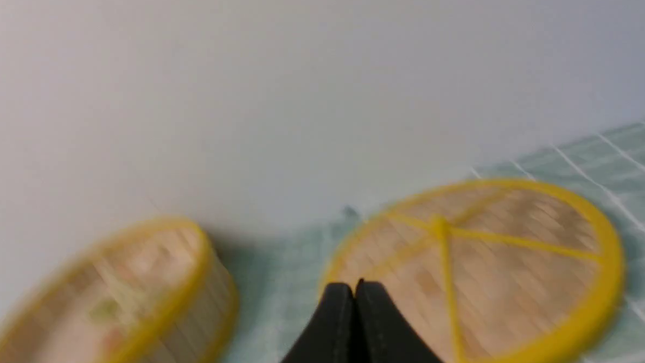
Operator: Quick one: point (121, 178) or point (480, 292), which is farther out from the camera?
Robot: point (121, 178)
Operator: Point (121, 178) to point (574, 185), how far? [centimetres] Just the number.
Robot: 50.4
Operator: Report the depth value at point (350, 248). [centimetres] Just the number.
Robot: 49.6
Operator: Please compute the straight-line distance between point (273, 191) and point (350, 248). [centimetres] Just the number.
Robot: 14.4
